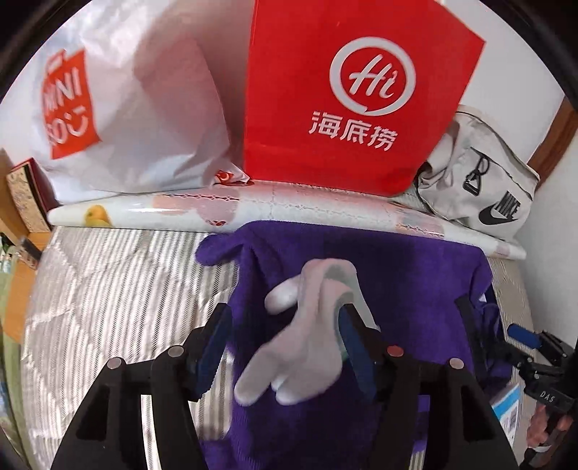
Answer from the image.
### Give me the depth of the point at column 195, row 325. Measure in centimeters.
17.0 cm

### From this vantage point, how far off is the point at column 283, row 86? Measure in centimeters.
16.1 cm

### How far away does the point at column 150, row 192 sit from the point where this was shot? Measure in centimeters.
18.4 cm

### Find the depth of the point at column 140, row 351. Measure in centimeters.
14.7 cm

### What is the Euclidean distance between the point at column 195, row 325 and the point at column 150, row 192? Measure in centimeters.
13.4 cm

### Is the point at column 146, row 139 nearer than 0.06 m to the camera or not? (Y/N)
N

